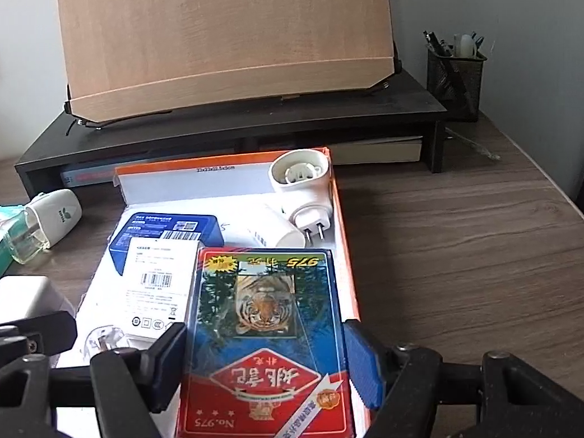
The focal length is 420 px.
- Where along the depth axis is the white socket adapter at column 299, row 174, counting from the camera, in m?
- Around 0.396 m
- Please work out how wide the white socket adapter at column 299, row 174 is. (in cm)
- Around 4.6 cm
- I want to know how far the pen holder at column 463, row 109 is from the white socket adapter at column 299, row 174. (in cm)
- Around 32.2 cm
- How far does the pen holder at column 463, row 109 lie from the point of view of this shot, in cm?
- Around 54.2 cm
